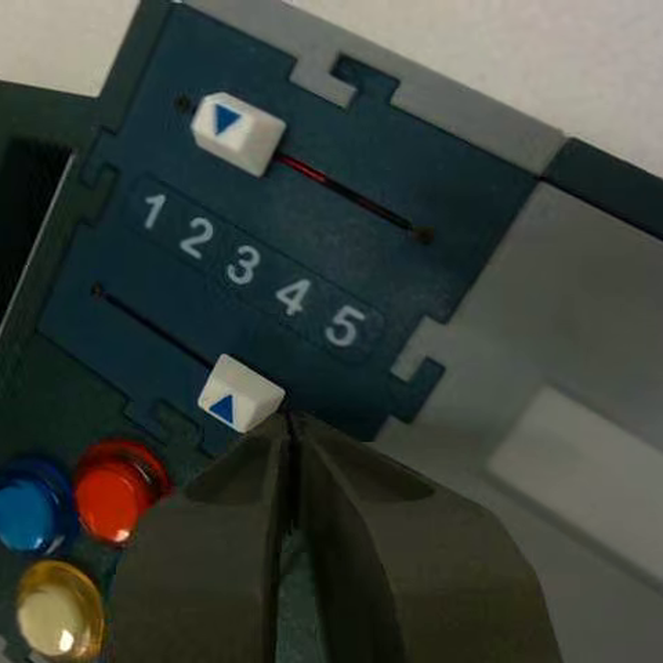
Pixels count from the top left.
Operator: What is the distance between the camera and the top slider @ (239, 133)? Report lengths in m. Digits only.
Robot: 0.130
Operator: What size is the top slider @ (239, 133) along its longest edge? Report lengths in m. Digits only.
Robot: 0.020
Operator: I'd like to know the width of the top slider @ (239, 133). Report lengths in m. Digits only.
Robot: 0.013
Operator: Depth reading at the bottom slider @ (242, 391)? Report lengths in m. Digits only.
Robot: 0.143
